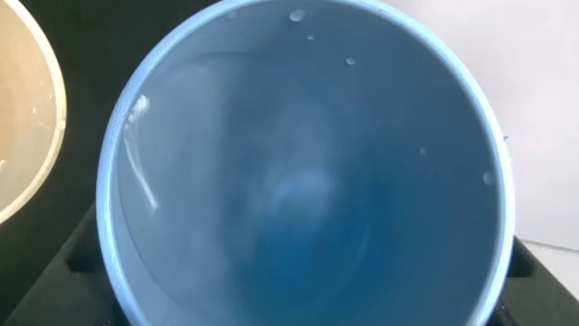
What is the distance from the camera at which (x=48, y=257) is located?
204 mm

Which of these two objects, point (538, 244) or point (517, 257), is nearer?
point (517, 257)

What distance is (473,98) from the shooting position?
0.082 metres

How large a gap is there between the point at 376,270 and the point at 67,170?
181 mm

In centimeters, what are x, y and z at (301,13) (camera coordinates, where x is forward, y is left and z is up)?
(8.3, -0.2, 3.2)

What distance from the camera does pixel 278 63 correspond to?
100mm

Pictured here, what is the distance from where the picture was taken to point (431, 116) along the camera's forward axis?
0.093 metres

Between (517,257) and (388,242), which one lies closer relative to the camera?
(517,257)

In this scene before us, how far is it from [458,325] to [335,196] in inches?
2.13

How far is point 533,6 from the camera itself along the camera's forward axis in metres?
0.314

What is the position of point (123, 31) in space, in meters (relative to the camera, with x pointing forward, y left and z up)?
(0.232, 0.103, 0.082)

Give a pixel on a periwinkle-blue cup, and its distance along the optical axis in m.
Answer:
(307, 185), 0.125 m

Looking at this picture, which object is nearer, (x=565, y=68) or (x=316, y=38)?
(x=316, y=38)

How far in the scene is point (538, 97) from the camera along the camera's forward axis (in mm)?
333

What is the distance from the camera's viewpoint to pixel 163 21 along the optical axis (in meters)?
0.252

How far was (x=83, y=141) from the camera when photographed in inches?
8.42

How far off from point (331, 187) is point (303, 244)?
20mm
